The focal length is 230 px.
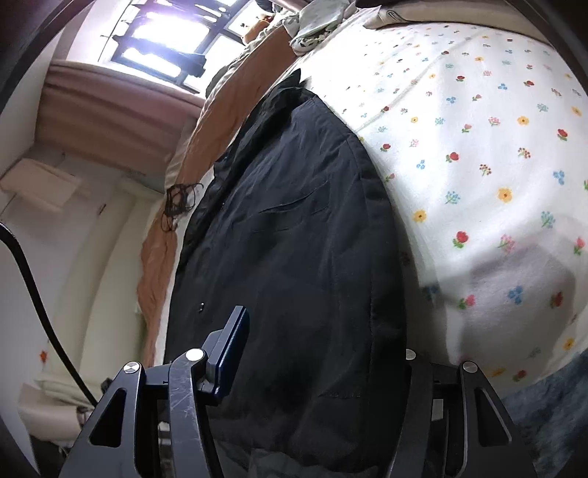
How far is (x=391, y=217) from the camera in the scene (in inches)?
4.05

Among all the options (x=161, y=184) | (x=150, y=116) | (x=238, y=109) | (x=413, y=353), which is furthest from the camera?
(x=161, y=184)

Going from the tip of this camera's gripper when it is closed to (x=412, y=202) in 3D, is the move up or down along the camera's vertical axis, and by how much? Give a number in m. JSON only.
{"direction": "up", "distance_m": 0.061}

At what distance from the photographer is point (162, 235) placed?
3.159 ft

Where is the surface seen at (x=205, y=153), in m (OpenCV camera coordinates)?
(-0.394, -0.417, 0.824)

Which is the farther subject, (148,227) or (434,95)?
(148,227)

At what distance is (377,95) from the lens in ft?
0.484

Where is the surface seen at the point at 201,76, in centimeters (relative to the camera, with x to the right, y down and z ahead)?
(-88.3, -160.2, 144.0)

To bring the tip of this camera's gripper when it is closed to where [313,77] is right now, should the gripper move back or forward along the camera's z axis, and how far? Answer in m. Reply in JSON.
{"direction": "forward", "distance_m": 0.180}

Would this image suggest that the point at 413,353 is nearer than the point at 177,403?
No

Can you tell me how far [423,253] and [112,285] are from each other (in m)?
1.574

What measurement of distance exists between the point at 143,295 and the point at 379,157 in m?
1.289

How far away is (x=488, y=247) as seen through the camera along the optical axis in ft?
0.208

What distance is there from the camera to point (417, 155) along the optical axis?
0.103 meters

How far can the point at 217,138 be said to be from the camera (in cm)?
78.7

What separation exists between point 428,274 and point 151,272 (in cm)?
117.5

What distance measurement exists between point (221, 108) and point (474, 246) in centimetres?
95.3

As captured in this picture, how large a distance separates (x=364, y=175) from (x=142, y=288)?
127.9cm

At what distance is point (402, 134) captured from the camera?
116mm

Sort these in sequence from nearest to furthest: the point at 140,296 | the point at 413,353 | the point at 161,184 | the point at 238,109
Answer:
the point at 413,353 → the point at 238,109 → the point at 140,296 → the point at 161,184

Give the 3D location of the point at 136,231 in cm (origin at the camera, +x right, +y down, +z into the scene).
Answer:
(-123.0, -16.0, 138.0)

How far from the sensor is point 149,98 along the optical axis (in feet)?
3.496

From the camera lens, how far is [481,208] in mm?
67

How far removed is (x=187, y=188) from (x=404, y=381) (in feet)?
3.356

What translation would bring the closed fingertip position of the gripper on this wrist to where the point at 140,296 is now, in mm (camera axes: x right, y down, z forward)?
(-888, 211, 889)

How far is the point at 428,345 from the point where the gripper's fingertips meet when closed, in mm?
74

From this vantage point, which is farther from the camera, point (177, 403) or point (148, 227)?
point (148, 227)
